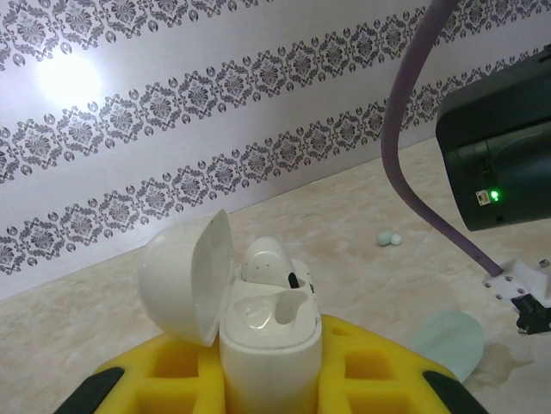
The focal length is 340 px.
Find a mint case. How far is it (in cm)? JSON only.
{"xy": [448, 341], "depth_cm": 24.0}
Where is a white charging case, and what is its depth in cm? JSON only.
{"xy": [269, 345], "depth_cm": 5.9}
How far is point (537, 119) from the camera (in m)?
0.134
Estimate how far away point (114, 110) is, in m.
0.497
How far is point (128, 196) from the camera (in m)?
0.542
